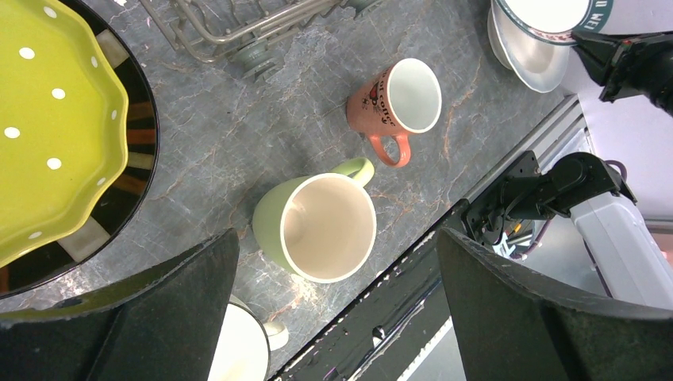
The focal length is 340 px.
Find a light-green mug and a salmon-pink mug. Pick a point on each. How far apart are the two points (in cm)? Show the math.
Light-green mug: pixel (314, 217), depth ≈ 33.4 cm
Salmon-pink mug: pixel (382, 99), depth ≈ 30.9 cm
Offset across the image ≈ 12.5 cm
Depth offset = 33.4 − 30.9 = 2.5 cm
Straight-line distance = √(offset across the image² + depth offset²) = √(12.5² + 2.5²) = 12.7 cm
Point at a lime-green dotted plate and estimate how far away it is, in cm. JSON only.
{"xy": [63, 98], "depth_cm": 23.1}
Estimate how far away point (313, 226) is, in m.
0.34
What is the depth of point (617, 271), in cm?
36.8
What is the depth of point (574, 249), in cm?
63.6
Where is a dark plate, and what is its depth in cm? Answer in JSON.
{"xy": [48, 262], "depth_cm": 22.8}
